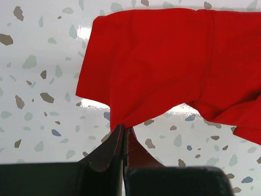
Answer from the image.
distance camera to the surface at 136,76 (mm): 195
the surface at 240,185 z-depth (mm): 273
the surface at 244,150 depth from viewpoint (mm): 257
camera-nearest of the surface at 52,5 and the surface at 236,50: surface at 236,50
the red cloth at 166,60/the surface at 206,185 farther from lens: red cloth at 166,60
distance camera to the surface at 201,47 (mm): 190
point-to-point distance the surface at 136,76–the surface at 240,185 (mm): 258
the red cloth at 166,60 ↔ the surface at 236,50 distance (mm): 80
